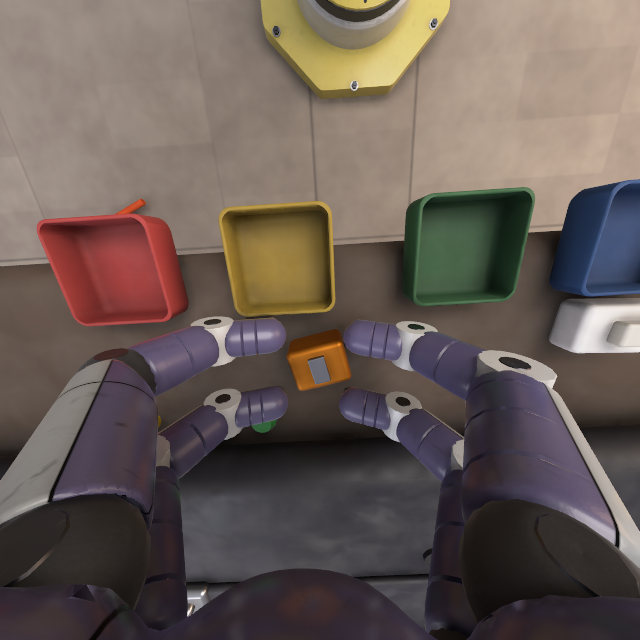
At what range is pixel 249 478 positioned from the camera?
209 millimetres

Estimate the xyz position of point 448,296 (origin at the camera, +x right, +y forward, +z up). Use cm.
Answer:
(10.9, 19.2, 2.0)

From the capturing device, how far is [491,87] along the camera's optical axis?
30.37 inches

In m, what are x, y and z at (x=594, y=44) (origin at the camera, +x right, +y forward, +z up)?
(0.893, 0.737, 0.897)

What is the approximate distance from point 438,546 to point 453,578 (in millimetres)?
13

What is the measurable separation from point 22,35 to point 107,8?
29.6 cm

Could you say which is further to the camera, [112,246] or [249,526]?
[249,526]

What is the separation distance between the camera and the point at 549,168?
0.849 metres

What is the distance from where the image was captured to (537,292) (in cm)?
20.6

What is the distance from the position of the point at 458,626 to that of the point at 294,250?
205mm

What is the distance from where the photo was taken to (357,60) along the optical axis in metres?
0.712

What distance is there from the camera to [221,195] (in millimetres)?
873

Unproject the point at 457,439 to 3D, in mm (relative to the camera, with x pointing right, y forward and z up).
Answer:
(82, 135, -71)

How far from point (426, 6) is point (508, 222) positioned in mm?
1006

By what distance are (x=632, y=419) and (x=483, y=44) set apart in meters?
1.131

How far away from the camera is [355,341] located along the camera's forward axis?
153mm

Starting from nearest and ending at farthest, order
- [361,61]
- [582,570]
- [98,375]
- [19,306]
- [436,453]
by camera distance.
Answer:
[582,570], [98,375], [436,453], [19,306], [361,61]

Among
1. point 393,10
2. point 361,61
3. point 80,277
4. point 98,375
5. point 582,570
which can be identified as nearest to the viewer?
point 582,570

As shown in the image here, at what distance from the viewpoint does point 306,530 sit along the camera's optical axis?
221 millimetres

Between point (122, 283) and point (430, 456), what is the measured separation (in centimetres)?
27.2

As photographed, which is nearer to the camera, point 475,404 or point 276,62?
point 475,404

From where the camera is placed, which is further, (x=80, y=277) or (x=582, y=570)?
(x=80, y=277)

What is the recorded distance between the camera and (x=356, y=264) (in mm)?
199
